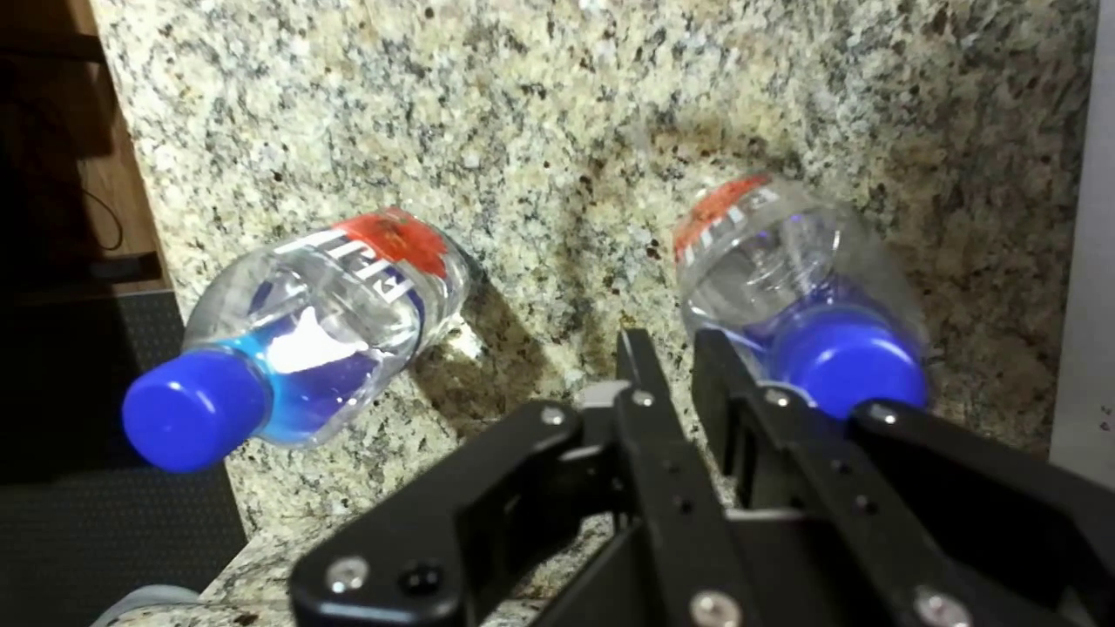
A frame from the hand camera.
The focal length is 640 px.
Suppose the labelled bottle at x=323, y=310 exactly fills one box and the blue cap at x=195, y=403 exactly fills another. Which box holds the blue cap at x=195, y=403, the smaller box or the bigger box?
1. the smaller box
2. the bigger box
-> 1. the smaller box
If someone blew on the blue cap at x=195, y=403 from the side facing the middle of the photo, which way would it drift in the image, left or right?
1. left
2. right
-> 1. left
If I add a logo on one half, which half makes it overlap the blue cap at x=195, y=403, right or left?
1. right
2. left
-> 2. left
